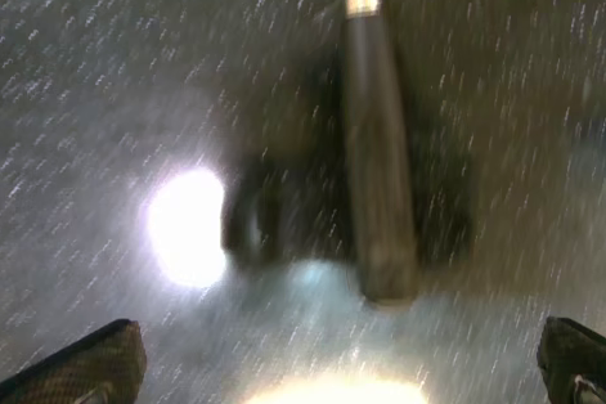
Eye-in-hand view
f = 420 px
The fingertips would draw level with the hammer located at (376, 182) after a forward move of 1 inch.
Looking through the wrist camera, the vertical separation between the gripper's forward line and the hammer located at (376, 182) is 1 inch up.
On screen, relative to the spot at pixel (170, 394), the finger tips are higher.
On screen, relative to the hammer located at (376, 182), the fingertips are lower.
